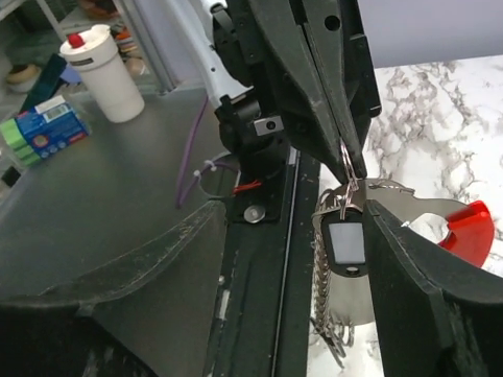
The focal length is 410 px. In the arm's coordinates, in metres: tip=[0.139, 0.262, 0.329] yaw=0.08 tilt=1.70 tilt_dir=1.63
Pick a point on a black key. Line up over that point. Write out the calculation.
Black key: pixel (344, 244)
Where the gripper would land: below the picture
Offset right in the picture ≈ 0.017 m
Offset up in the picture ≈ 0.000 m
Picture right, in the arm's axes = (cos(yaw), sin(yaw)) = (cos(0.08), sin(0.08)) = (0.997, 0.080)
Picture up, in the arm's axes = (-sin(yaw), cos(yaw)) = (-0.080, 0.997)
Move = offset right * picture right + offset up * picture up = 0.017 * (0.997, 0.080) + 0.000 * (-0.080, 0.997) = (0.017, 0.001) m
Target = tip + move = (0.139, 0.262) + (0.017, 0.001) = (0.156, 0.263) m
Length of the move = sqrt(0.017^2 + 0.001^2) = 0.017 m
Lined up before the move (within 0.02 m)? 0.017 < 0.02, so yes
